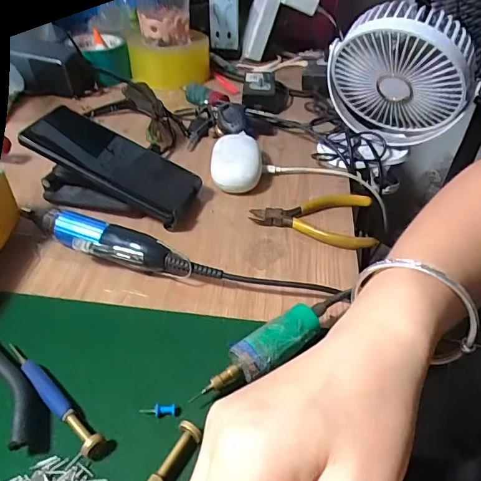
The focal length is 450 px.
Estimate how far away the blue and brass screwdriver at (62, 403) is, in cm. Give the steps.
Edge pixels: (8, 344), (105, 454)
Real size across the line of sight ≈ 9.6 cm
Apparent size = √((105 - 8)² + (454 - 344)²) = 147 px
Depth = focal length × real size / apparent size = 450 × 9.6 / 147 = 29.4 cm
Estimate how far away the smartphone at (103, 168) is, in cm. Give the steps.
Edge pixels: (37, 119), (189, 206)
Real size across the line of sight ≈ 17.5 cm
Apparent size = √((189 - 37)² + (206 - 119)²) = 175 px
Depth = focal length × real size / apparent size = 450 × 17.5 / 175 = 45.0 cm
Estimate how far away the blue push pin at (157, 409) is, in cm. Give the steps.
Edge pixels: (139, 410), (180, 411)
Real size across the line of sight ≈ 2.7 cm
Apparent size = √((180 - 139)² + (411 - 410)²) = 41 px
Depth = focal length × real size / apparent size = 450 × 2.7 / 41 = 29.6 cm
